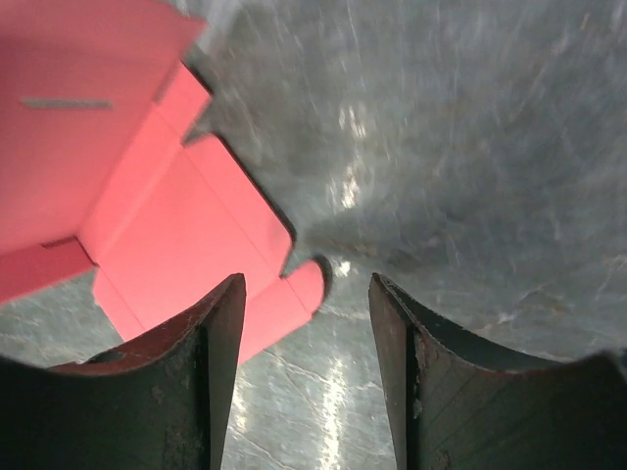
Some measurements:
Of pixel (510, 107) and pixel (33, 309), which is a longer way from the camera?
Looks like pixel (33, 309).

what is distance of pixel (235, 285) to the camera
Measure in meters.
Roughly 0.138 m from the viewpoint.

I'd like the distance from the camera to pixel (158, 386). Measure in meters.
Maybe 0.068 m.

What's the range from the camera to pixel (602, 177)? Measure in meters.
Roughly 0.113 m from the viewpoint.

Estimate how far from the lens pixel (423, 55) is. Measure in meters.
Maybe 0.126 m.

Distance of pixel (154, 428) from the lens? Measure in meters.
0.066 m.

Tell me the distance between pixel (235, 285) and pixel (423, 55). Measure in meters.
Looks like 0.102 m.

